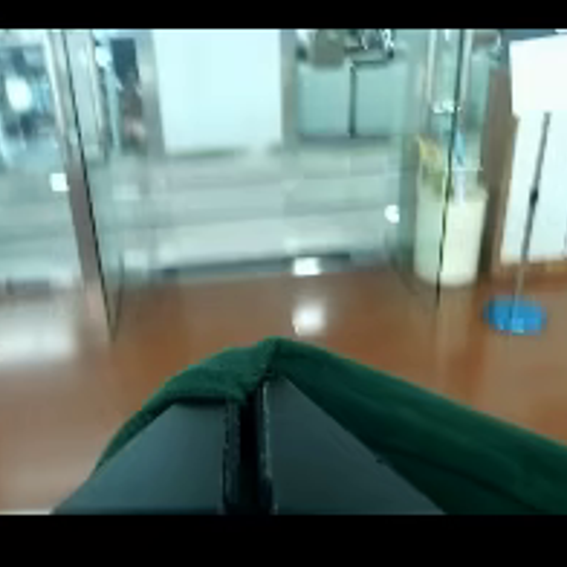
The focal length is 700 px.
Q: How far does the camera sit from the spot at pixel (x=496, y=363) (m)? A rough figure will do. Just the number.
A: 1.2
Q: I'd like the distance from the camera to the spot at pixel (x=446, y=348). Measure in m. A rough figure will do. Just the number.
A: 1.3
Q: Kindly provide the distance between the spot at pixel (x=446, y=348) and the spot at pixel (x=409, y=264). Measure in m. A rough figure will do. Just the number.
A: 0.3
Q: Find which of the spot at pixel (x=7, y=397) and the spot at pixel (x=409, y=264) lies farther from the camera.
A: spot at pixel (x=409, y=264)
Q: camera to the spot at pixel (x=108, y=389) distance pls
Measure in m. A rough figure will do. Just the number.
A: 1.2
Q: How far is the spot at pixel (x=65, y=351) from me, looking through this camera (m)? A rough figure will do. Just the number.
A: 1.3
Q: Measure the spot at pixel (x=7, y=397) to the spot at pixel (x=496, y=363), straight line. Measure in m. A rough figure will do. Just the number.
A: 0.9
Q: Less than 3 m from the camera: is that where the spot at pixel (x=507, y=365) is? Answer yes or no.
A: Yes.
